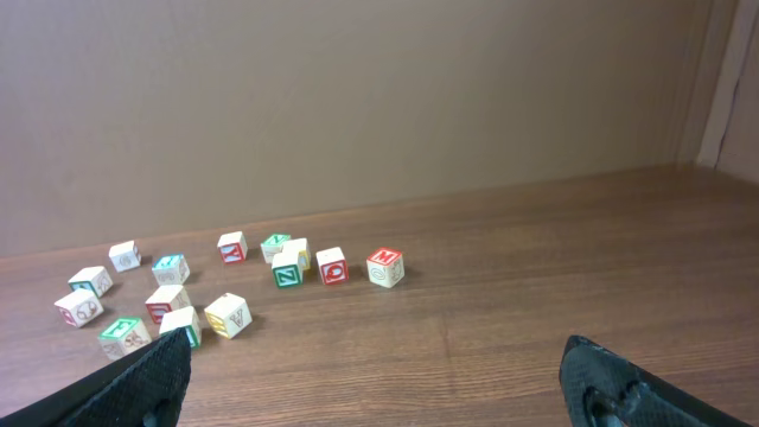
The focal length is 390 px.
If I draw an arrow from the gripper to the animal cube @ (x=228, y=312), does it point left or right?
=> Left.
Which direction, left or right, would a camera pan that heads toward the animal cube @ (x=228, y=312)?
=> Left.
